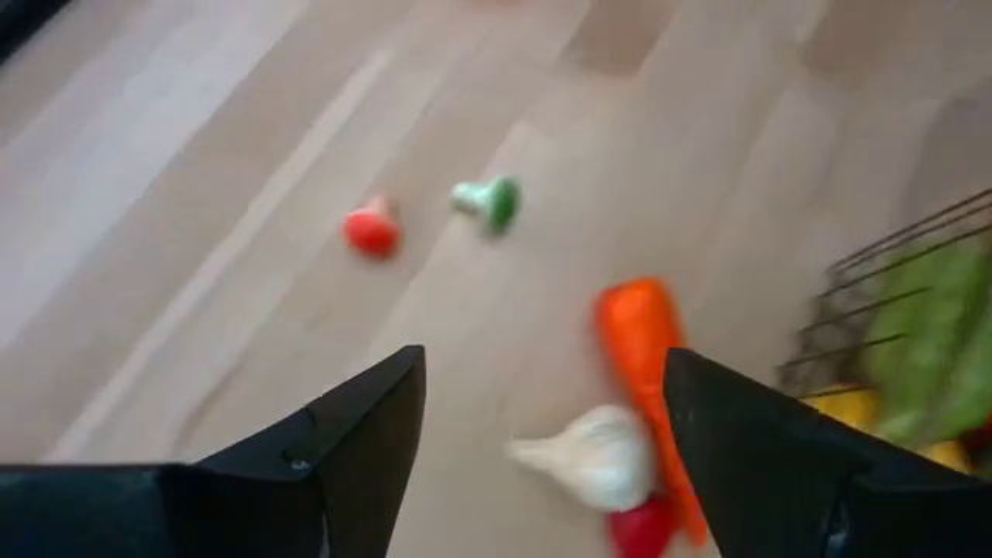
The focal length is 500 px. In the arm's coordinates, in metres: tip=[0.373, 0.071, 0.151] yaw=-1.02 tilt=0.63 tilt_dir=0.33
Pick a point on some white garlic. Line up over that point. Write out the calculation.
White garlic: at (597, 456)
Where the gripper would land: (475, 398)
Offset right in the image ≈ 0.052 m
Offset up in the image ≈ -0.027 m
Image right, in the arm's axes = (cos(yaw), sin(yaw)) = (cos(-1.02), sin(-1.02)) = (0.523, -0.852)
Image up, in the arm's axes = (-sin(yaw), cos(yaw)) = (0.852, 0.523)
Move = offset right × image right + offset up × image up = 0.052 × (0.523, -0.852) + (-0.027) × (0.852, 0.523) = (0.004, -0.058) m
Goal = tip + move = (0.373, 0.071) + (0.004, -0.058) = (0.377, 0.013) m
Length of the move = √(0.004² + (-0.058)²) = 0.058 m
Lined up before moving (within 0.02 m)? 0.058 ≥ 0.02, so no
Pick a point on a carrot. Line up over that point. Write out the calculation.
Carrot: at (639, 357)
Where the gripper would land: (475, 398)
Offset right in the image ≈ 0.076 m
Offset up in the image ≈ 0.018 m
Image right, in the arm's axes = (cos(yaw), sin(yaw)) = (cos(-1.02), sin(-1.02)) = (0.523, -0.852)
Image up, in the arm's axes = (-sin(yaw), cos(yaw)) = (0.852, 0.523)
Move = offset right × image right + offset up × image up = 0.076 × (0.523, -0.852) + 0.018 × (0.852, 0.523) = (0.055, -0.055) m
Goal = tip + move = (0.373, 0.071) + (0.055, -0.055) = (0.428, 0.016) m
Length of the move = √(0.055² + (-0.055)²) = 0.078 m
Lined up before moving (within 0.02 m)? 0.078 ≥ 0.02, so no
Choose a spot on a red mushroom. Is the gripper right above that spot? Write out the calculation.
Red mushroom: at (369, 230)
Where the gripper would land: (475, 398)
Offset right in the image ≈ -0.055 m
Offset up in the image ≈ 0.078 m
Image right, in the arm's axes = (cos(yaw), sin(yaw)) = (cos(-1.02), sin(-1.02)) = (0.523, -0.852)
Image up, in the arm's axes = (-sin(yaw), cos(yaw)) = (0.852, 0.523)
Move = offset right × image right + offset up × image up = -0.055 × (0.523, -0.852) + 0.078 × (0.852, 0.523) = (0.038, 0.088) m
Goal = tip + move = (0.373, 0.071) + (0.038, 0.088) = (0.411, 0.159) m
Length of the move = √(0.038² + 0.088²) = 0.096 m
Lined up (within 0.02 m)? 0.096 ≥ 0.02, so no
